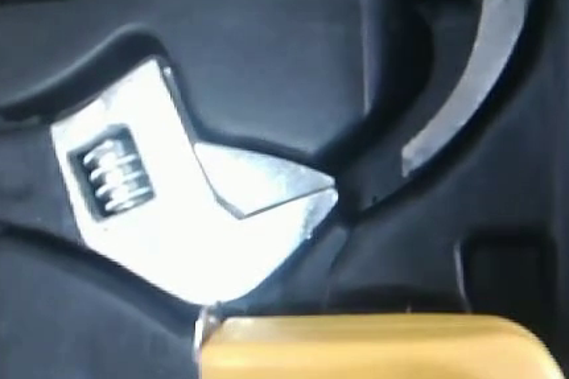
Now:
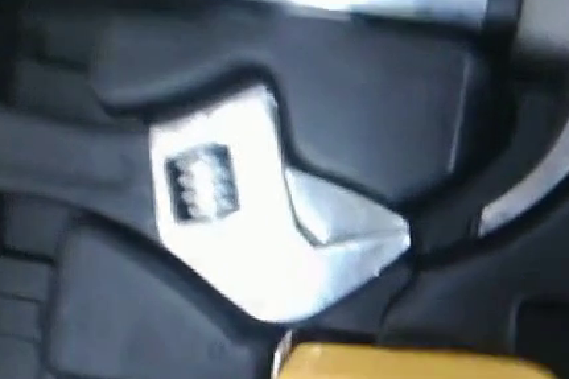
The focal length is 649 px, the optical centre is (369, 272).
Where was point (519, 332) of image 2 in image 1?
[466, 273]
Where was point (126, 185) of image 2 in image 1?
[35, 190]
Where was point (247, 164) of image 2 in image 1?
[153, 145]
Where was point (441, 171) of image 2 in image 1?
[358, 116]
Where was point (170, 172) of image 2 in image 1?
[80, 168]
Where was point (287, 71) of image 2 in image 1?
[176, 37]
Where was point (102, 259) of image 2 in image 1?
[26, 272]
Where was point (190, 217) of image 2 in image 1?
[110, 212]
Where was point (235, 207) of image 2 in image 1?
[150, 193]
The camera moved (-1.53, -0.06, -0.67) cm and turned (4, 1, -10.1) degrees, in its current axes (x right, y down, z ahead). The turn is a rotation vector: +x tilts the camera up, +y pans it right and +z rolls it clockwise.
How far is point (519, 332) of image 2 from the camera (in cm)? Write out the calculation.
In image 1: (466, 273)
Lens distortion: small
Corrected for the turn = (466, 273) rotated by (-4, -1, 10.1) degrees = (449, 334)
Disparity in x = 449 - 519 = -70 px
Pixels from centre = 449 - 369 = 80 px
Depth = (focal length · move right - pixels from centre · move ahead) / disparity = (649 · (-1.53) - 80 · (-0.67)) / (-70) = (-992.97 - (-53.6)) / (-70) = -939.37 / (-70) = 13.4 cm
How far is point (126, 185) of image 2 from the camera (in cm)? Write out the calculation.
In image 1: (35, 190)
Lens distortion: small
Corrected for the turn = (35, 190) rotated by (-4, -1, 10.1) degrees = (40, 177)
Disparity in x = 40 - 126 = -86 px
Pixels from centre = 40 - 369 = -329 px
Depth = (focal length · move right - pixels from centre · move ahead) / disparity = (649 · (-1.53) - (-329) · (-0.67)) / (-86) = (-992.97 - 220.43) / (-86) = -1213.4 / (-86) = 14.1 cm
